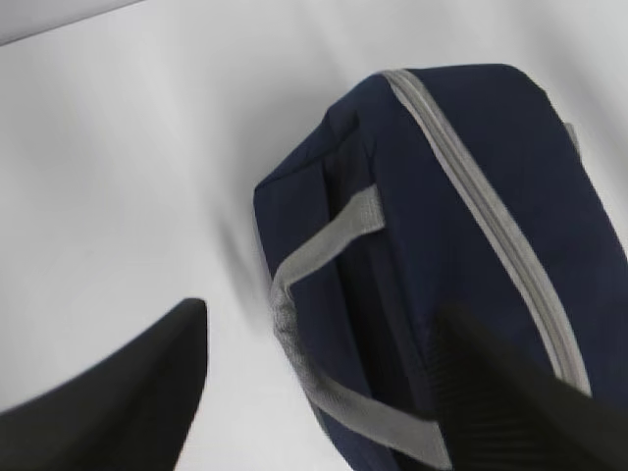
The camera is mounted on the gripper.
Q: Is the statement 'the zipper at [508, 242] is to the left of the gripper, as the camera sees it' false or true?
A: False
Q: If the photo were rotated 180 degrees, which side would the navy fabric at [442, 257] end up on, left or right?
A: Left
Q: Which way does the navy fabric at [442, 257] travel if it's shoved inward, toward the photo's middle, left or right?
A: Left
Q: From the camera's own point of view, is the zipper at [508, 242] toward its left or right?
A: Right
